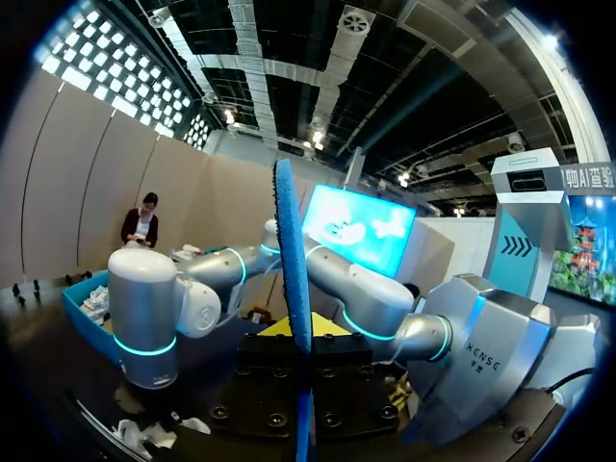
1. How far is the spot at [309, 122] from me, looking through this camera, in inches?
Seen from the camera, the spot at [309, 122] lies at a depth of 227.4 inches.
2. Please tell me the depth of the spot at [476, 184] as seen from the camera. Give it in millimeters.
From the lens, the spot at [476, 184] is about 4323 millimeters away.
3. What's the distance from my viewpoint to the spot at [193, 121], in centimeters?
The spot at [193, 121] sits 545.7 centimeters from the camera.
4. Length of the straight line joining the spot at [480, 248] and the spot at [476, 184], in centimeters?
The vector from the spot at [480, 248] to the spot at [476, 184] has a length of 396.2 centimeters.
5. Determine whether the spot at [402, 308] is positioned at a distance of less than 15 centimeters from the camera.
no
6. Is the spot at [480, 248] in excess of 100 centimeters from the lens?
yes
